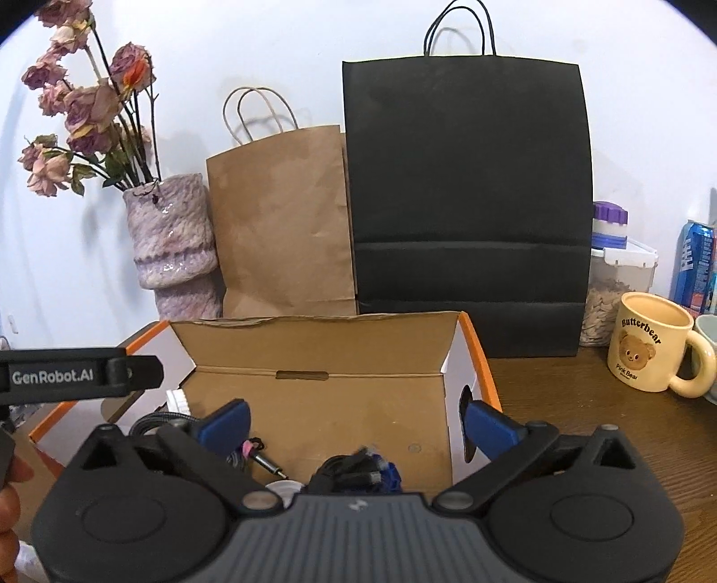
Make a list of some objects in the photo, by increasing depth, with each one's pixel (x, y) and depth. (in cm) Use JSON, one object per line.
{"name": "white plastic cap", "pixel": [177, 401], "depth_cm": 25.8}
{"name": "white plastic cap", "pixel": [637, 254], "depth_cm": 26.8}
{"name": "purple-lidded container", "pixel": [610, 220], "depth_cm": 27.2}
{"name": "black paper bag", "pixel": [470, 177], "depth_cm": 28.6}
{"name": "clear plastic food container", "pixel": [614, 272], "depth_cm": 28.9}
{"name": "open cardboard box", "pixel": [315, 390], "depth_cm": 32.6}
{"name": "textured ceramic vase", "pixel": [170, 228], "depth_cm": 37.7}
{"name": "brown paper bag", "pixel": [278, 202], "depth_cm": 38.3}

